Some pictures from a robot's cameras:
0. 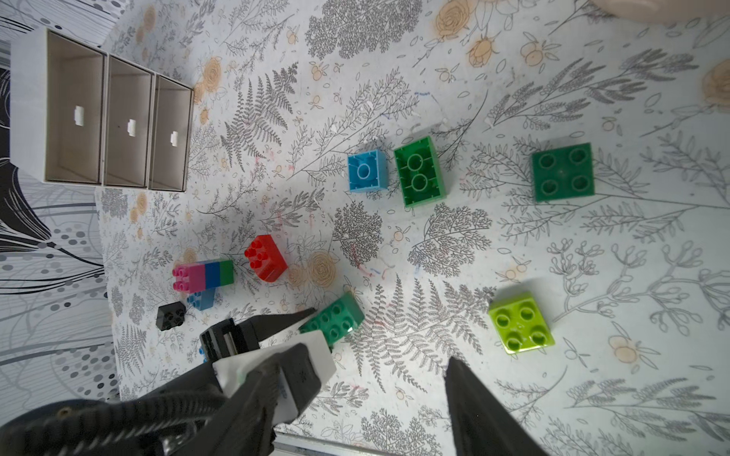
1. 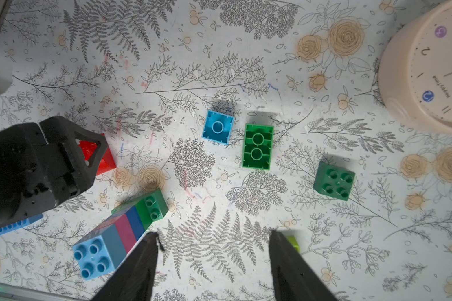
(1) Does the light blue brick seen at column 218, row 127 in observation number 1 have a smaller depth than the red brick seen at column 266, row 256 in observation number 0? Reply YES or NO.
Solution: YES
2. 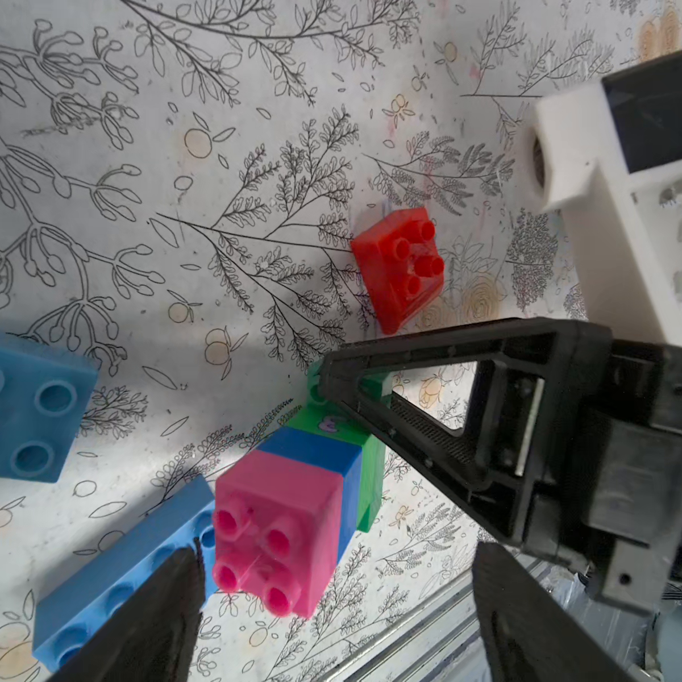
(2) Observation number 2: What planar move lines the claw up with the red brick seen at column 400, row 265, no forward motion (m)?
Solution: right: 0.030 and up: 0.040
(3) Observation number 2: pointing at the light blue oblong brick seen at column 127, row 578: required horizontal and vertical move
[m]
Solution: left: 0.067 and down: 0.032
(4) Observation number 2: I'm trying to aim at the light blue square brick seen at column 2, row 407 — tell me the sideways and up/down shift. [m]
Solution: left: 0.085 and up: 0.029
